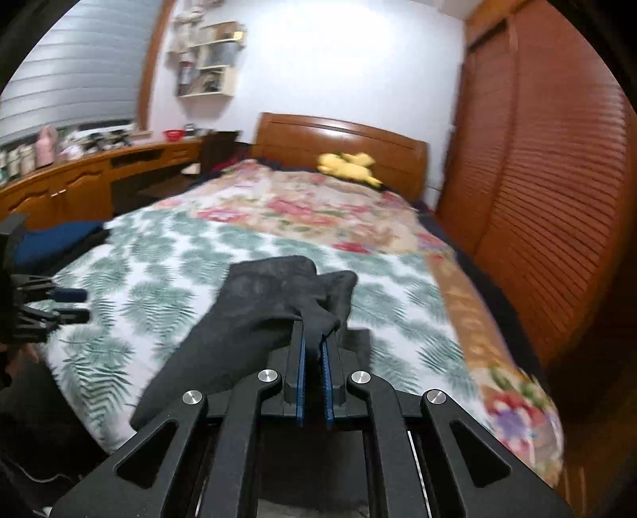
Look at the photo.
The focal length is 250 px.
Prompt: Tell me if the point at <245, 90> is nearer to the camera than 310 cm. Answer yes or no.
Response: yes

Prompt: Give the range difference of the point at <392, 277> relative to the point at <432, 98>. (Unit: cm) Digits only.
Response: -89

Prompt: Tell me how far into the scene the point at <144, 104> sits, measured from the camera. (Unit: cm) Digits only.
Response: 138

